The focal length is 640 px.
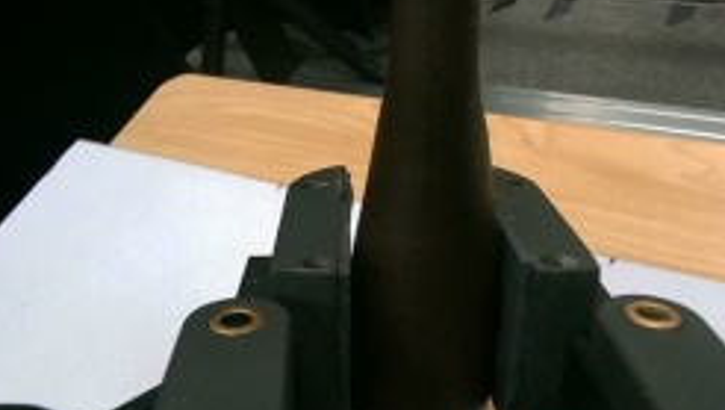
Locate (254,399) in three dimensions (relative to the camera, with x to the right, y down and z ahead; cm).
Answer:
(-1.0, 1.9, 6.1)

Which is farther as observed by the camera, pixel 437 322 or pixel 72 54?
pixel 72 54

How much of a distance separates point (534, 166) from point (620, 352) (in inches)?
12.82

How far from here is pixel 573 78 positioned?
54.98 inches

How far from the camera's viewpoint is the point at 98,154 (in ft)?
1.55

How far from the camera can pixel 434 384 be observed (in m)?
0.08

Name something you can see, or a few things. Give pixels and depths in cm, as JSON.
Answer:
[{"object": "dark stick", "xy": [425, 178], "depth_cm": 8.1}]

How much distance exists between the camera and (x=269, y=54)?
1.51m

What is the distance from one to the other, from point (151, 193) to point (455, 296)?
1.250 feet

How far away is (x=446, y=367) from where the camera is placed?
0.08m

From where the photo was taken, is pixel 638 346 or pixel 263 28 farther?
pixel 263 28

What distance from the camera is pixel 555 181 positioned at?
0.37m

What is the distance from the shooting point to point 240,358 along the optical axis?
67mm

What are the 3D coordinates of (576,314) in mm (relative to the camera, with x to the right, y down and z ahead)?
(25, 13, 76)

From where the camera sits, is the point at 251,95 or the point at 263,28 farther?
the point at 263,28

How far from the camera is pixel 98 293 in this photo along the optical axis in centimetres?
38.5

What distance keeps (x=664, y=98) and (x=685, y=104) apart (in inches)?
1.64

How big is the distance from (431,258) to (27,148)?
106.2 centimetres
